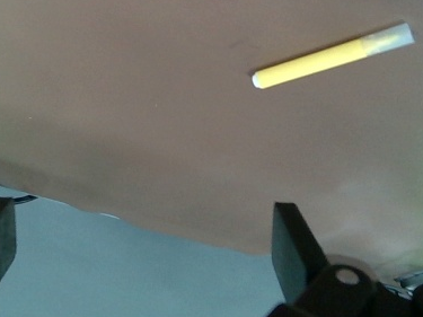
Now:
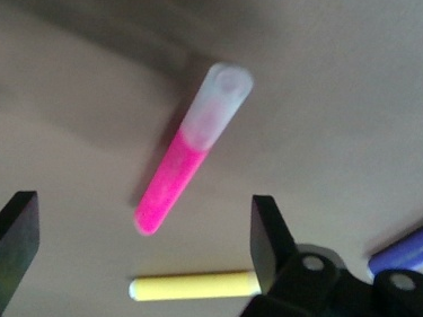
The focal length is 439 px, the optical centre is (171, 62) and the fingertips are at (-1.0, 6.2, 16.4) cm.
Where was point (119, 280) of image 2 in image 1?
[242, 77]
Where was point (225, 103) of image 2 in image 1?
out of view
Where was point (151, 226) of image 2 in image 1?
out of view
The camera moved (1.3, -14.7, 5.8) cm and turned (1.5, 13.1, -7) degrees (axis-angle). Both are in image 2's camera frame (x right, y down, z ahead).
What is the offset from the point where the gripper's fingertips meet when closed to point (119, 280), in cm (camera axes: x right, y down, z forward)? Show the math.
Match in image 1: (242, 77)
Lens distortion: small
Corrected for the turn = (242, 77) rotated by (-1.5, -13.1, 7) degrees = (138, 91)
Shift in y = 91 - 280 = -189 px
Pixels from centre = 91 - 62 = 29 px
Depth = (focal length * move down - pixels from centre * move ahead) / shift = (439 * (-14.7) - 29 * 5.8) / (-189) = (-6453.3 - 168.2) / (-189) = -6621.5 / (-189) = 35.0 cm
Right of the camera = (x - centre x) * depth / focal length = (119 - 171) * 35.0 / 439 = -4.1 cm
Down from the camera = (y - centre y) * depth / focal length = (280 - 62) * 35.0 / 439 = 17.4 cm
From the fingertips = (right, down, depth) - fingertips = (-4.1, 17.4, 35.0) - (-1.0, 6.2, 16.4) = (-3.1, 11.2, 18.6) cm
Between the fingers? no
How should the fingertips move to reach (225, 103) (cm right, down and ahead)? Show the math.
Match in image 1: out of view, so can't triangulate
Estimated depth ~ 15.3 cm
Right of the camera = (x - centre x) * depth / focal length = (225 - 171) * 15.3 / 439 = 1.9 cm
Down from the camera = (y - centre y) * depth / focal length = (103 - 62) * 15.3 / 439 = 1.4 cm
From the fingertips = (right, down, depth) - fingertips = (1.9, 1.4, 15.3) - (-1.0, 6.2, 16.4) = (2.9, -4.8, -1.1) cm
Between the fingers? no
